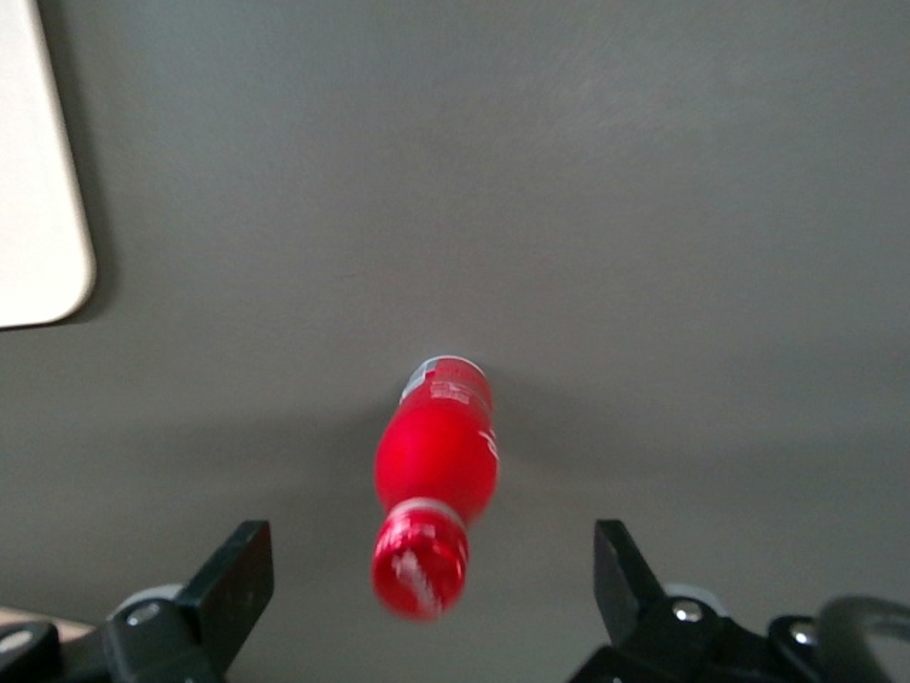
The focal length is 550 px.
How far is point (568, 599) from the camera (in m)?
0.340
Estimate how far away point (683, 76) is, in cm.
29.2
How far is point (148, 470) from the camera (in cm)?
33.0
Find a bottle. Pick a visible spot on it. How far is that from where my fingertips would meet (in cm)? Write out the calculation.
Where the fingertips would meet: at (427, 530), depth ≈ 15.5 cm
Bottle: at (437, 461), depth ≈ 18.8 cm
Forward = object depth - fingertip depth = 18.8 - 15.5 = 3.3 cm
Right of the fingertips ≈ 0.1 cm
Down from the fingertips ≈ -1.2 cm
Distance = √(forward² + right² + down²) = √(3.3² + 0.1² + (-1.2)²) = 3.5 cm
